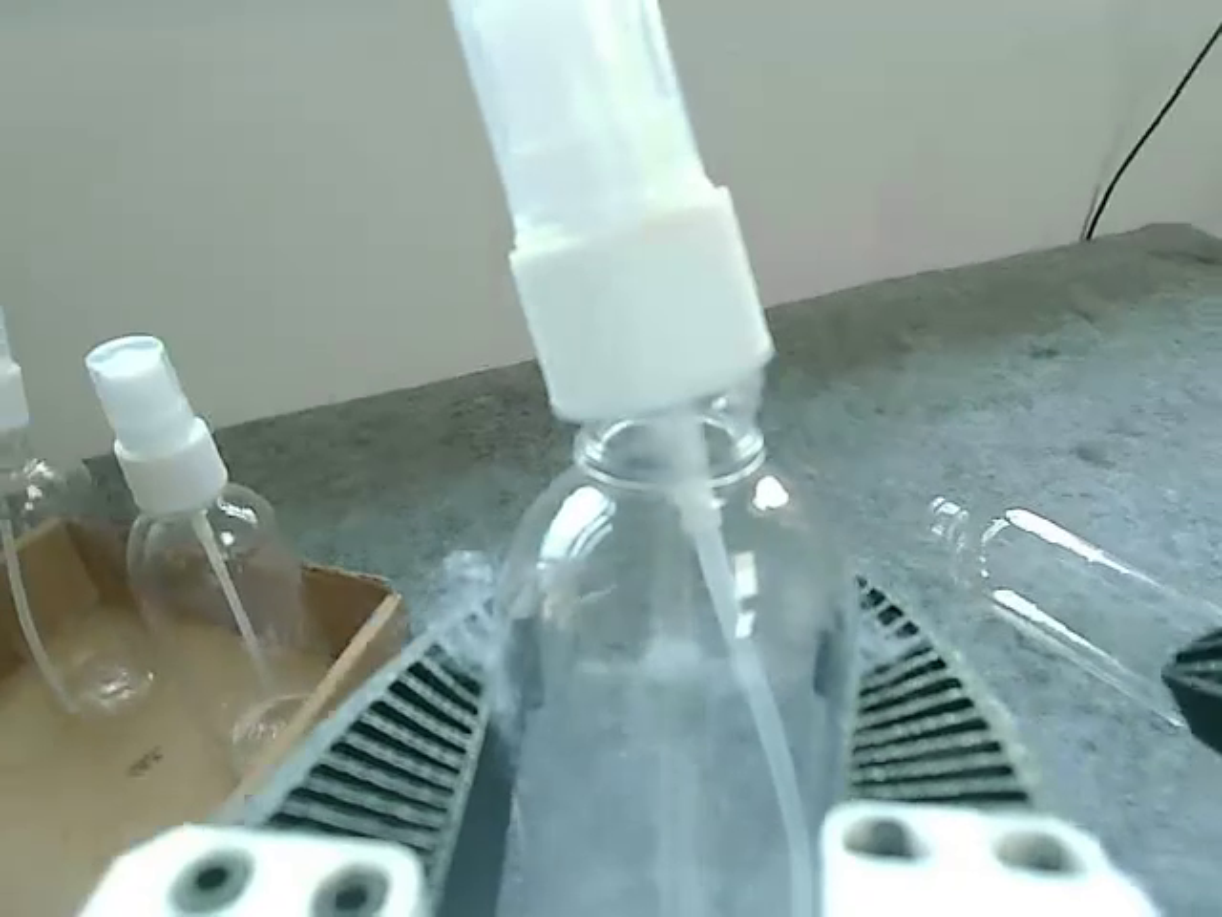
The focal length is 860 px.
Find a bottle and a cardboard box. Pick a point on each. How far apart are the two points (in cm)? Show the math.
Bottle: at (214, 572), depth ≈ 23.7 cm
Cardboard box: at (90, 788), depth ≈ 28.2 cm
Offset across the image ≈ 9.8 cm
Depth offset = 28.2 - 23.7 = 4.5 cm
Straight-line distance = √(offset across the image² + depth offset²) = √(9.8² + 4.5²) = 10.8 cm
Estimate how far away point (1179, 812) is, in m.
0.252
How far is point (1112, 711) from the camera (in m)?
0.283
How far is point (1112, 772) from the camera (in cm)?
26.4
